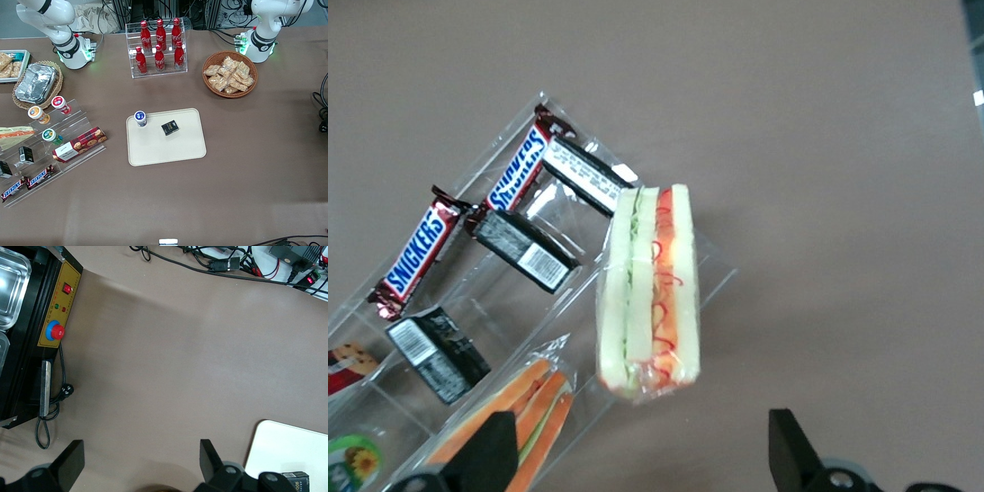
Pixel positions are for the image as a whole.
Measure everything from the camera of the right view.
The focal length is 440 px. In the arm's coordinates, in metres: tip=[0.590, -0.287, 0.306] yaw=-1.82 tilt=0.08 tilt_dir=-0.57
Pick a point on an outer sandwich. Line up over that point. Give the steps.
Outer sandwich: at (650, 288)
Going straight down, the gripper lands at: (652, 363)
Offset right in the picture ≈ -0.001 m
Offset up in the picture ≈ 0.035 m
Picture right, in the arm's axes = (cos(yaw), sin(yaw)) = (cos(-1.82), sin(-1.82)) = (-0.247, -0.969)
Picture up, in the arm's axes = (-sin(yaw), cos(yaw)) = (0.969, -0.247)
Move = offset right × picture right + offset up × picture up = -0.001 × (-0.247, -0.969) + 0.035 × (0.969, -0.247) = (0.034, -0.008) m
Target = tip + move = (0.590, -0.287) + (0.034, -0.008) = (0.624, -0.295) m
Distance to move = √(0.034² + (-0.008)²) = 0.035 m
Already lined up (within 0.02 m)? 0.035 ≥ 0.02, so no
